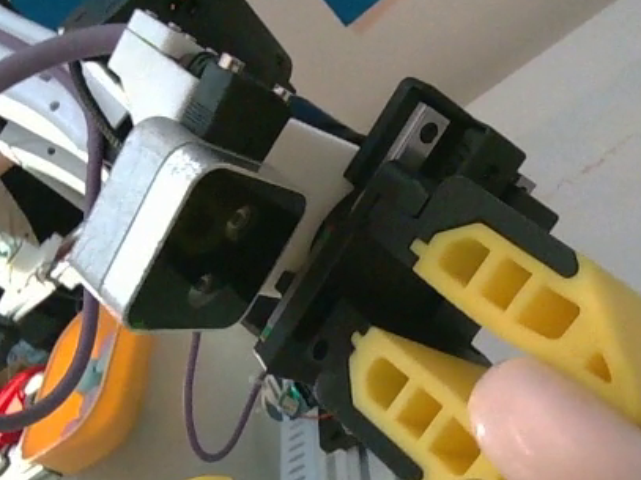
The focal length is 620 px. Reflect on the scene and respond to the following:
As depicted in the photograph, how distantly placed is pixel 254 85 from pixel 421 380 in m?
0.077

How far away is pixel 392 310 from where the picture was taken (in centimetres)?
18.2

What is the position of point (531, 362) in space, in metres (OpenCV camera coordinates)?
(0.044, 0.026, 0.126)

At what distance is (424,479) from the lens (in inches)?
5.53

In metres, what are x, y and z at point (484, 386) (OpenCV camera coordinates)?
(0.034, 0.030, 0.125)

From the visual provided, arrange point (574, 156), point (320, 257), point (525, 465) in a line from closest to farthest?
point (525, 465)
point (320, 257)
point (574, 156)

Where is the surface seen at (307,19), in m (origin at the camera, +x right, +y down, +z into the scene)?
(-0.013, -0.236, 0.684)

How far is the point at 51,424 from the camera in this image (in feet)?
2.572

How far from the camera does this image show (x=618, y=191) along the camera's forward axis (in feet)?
1.510

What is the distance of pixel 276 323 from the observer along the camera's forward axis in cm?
17.9

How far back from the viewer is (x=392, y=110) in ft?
0.578

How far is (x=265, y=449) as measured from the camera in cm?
54.5

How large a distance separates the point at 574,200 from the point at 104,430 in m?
0.545

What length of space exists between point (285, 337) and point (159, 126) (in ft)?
0.235

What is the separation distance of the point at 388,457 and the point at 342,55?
0.615 metres

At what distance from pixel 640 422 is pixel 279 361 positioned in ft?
0.312

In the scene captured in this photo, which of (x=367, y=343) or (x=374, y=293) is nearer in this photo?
(x=367, y=343)

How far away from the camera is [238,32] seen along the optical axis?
225 mm

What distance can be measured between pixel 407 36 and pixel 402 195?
58.6 centimetres

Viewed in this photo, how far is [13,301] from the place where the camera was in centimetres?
134.5

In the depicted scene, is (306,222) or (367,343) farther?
(306,222)

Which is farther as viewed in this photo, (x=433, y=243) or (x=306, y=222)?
(x=306, y=222)

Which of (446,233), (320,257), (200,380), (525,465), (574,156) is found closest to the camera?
(525,465)
